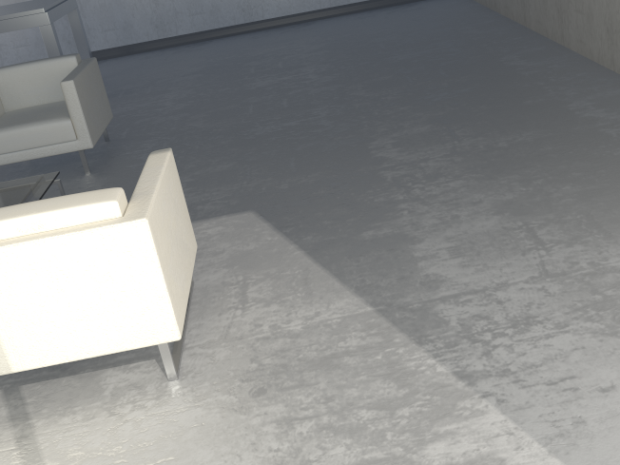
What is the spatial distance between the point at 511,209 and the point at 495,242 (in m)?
0.34

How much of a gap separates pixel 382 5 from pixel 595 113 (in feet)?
18.0

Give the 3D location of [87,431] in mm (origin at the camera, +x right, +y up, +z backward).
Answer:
(-700, -626, -2689)

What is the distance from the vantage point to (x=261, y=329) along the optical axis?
3.09 metres

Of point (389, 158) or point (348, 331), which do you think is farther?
point (389, 158)

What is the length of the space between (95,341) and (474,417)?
4.09 ft

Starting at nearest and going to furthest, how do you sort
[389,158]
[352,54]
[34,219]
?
[34,219] < [389,158] < [352,54]

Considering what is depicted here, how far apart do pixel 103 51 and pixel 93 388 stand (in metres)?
7.54

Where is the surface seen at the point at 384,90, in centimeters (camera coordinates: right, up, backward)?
(54, 102, -610)

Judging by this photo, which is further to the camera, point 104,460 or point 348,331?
point 348,331

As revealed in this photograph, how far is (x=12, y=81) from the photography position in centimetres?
582

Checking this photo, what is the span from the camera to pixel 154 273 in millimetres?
2705

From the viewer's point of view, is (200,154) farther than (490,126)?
Yes

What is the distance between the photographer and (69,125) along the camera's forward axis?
5347mm

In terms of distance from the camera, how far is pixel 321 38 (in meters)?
8.61

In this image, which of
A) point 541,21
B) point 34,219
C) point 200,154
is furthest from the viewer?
point 541,21

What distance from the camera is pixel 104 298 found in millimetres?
2727

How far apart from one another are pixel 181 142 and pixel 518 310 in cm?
345

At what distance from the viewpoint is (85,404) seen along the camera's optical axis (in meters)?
2.84

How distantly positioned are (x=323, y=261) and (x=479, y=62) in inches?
135

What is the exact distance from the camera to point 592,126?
4505 millimetres

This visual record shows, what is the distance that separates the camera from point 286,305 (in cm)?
323

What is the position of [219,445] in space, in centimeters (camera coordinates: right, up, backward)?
(-26, -62, -248)
